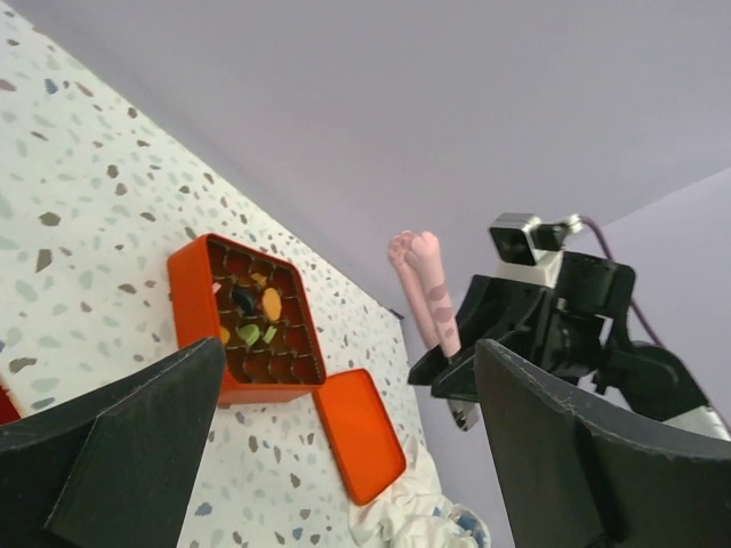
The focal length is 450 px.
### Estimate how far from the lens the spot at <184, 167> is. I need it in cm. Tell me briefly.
Depth: 61.7 centimeters.

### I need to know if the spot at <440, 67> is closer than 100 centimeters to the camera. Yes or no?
Yes

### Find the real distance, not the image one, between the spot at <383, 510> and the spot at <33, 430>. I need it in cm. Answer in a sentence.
My estimate is 64.1 centimeters.

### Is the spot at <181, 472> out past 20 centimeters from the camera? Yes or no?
No

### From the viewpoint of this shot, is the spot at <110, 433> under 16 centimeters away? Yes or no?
Yes

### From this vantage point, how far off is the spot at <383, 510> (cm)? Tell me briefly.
63.3 centimeters, roughly.

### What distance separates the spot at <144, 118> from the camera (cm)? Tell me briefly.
Approximately 58.7 centimeters.

